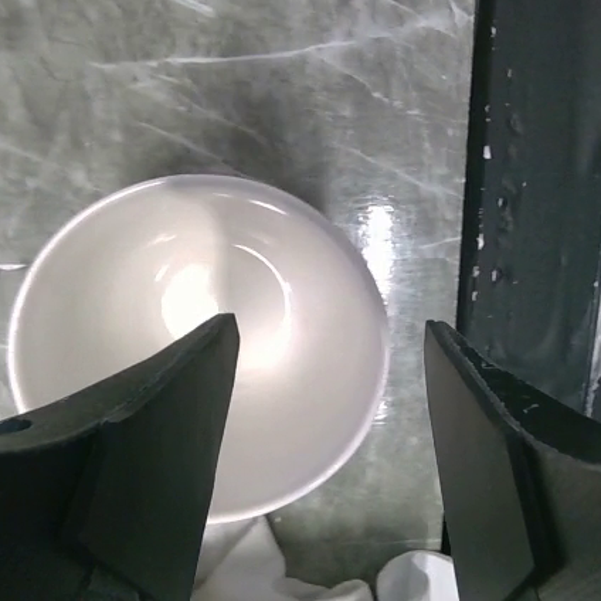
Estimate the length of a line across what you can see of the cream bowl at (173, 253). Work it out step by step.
Real size ≈ 11.3 cm
Opposite edges: (51, 241), (368, 428)
Size in pixels = √((368 - 51)² + (428 - 241)²) = 368 px
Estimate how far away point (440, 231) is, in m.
0.242
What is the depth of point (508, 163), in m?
0.238
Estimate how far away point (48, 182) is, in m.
0.212
